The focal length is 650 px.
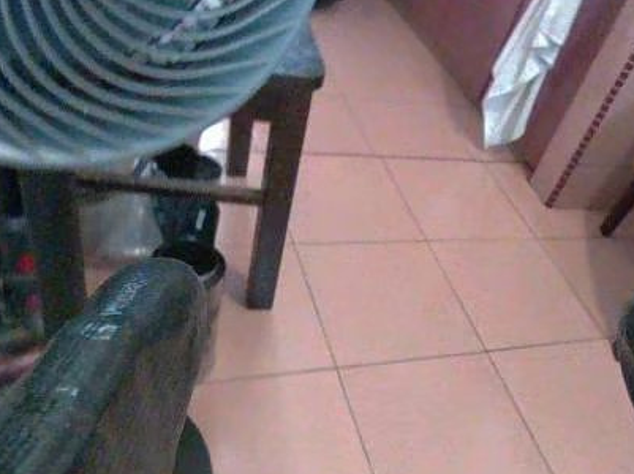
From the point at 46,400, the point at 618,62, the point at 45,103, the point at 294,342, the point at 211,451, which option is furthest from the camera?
the point at 618,62

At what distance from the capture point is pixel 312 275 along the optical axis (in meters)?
1.112

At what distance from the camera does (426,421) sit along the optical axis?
3.095ft

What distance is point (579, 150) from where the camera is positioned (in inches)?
53.20

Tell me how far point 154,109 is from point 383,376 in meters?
0.742

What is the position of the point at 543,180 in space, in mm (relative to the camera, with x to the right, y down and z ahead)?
(522, -129, 1448)

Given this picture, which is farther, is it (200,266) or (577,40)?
(577,40)

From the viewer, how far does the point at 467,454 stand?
916 millimetres

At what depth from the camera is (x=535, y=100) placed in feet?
4.808

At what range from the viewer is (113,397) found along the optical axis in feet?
0.222

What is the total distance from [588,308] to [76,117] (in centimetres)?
112.1

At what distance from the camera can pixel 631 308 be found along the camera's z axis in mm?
95

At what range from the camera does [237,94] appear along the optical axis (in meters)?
0.338

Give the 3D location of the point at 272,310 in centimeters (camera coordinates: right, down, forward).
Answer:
(-6.9, 11.9, 103.9)

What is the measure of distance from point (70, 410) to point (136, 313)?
0.018 m

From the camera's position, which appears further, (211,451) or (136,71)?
(211,451)

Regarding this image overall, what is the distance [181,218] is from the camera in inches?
36.55

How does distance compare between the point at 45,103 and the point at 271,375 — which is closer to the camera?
the point at 45,103

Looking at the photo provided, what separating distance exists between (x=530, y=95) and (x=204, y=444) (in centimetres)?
106.8

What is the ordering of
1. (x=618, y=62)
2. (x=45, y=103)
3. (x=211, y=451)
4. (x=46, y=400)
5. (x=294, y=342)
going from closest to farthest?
(x=46, y=400)
(x=45, y=103)
(x=211, y=451)
(x=294, y=342)
(x=618, y=62)

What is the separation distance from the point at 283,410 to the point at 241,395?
0.210ft

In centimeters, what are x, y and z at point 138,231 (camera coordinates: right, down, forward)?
(-26.8, -0.7, 99.9)

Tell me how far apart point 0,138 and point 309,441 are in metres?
0.689
